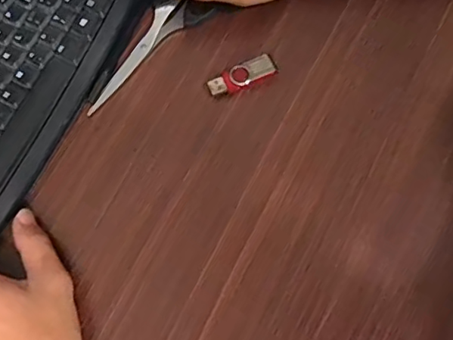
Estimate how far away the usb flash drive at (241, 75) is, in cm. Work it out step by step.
Edges: (208, 91), (275, 62)
True span ~ 5.6 cm
Span in the image = sqrt((275 - 208)**2 + (91 - 62)**2) = 73 px
Focal length ~ 550 px
Depth = focal length * true span / span in the image = 550 * 5.6 / 73 = 42.2 cm
